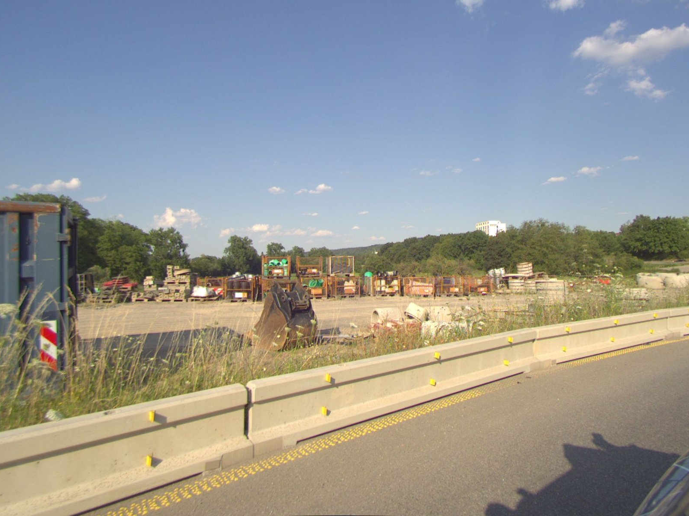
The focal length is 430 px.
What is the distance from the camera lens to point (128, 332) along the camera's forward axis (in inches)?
390

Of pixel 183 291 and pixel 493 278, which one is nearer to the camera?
pixel 183 291

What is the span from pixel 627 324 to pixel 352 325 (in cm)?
583

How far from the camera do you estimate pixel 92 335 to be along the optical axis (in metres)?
9.49

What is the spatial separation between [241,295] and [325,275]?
4.15m

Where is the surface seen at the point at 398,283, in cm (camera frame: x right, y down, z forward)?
(264, 119, 2070)

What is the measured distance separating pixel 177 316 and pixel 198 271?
8.52 m

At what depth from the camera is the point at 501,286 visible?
23.1 m

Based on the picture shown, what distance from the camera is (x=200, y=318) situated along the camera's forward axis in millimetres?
12329

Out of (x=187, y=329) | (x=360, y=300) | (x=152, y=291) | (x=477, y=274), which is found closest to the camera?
(x=187, y=329)

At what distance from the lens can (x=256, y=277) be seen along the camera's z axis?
65.3ft

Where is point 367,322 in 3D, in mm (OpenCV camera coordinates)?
(619, 1645, 11355)

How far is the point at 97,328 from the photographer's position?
416 inches

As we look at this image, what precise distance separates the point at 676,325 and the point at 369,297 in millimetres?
13052

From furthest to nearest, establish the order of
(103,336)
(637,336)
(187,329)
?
(187,329) > (103,336) > (637,336)

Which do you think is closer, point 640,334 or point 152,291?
point 640,334

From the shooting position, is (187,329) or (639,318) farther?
(187,329)

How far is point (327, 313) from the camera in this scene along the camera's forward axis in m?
13.6

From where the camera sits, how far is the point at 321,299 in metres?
19.2

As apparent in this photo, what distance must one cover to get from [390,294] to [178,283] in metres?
10.2

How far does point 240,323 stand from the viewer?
11.3 m

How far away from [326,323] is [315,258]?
32.0 ft

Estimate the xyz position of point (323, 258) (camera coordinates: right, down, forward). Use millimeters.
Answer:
(-1048, 32, 20824)
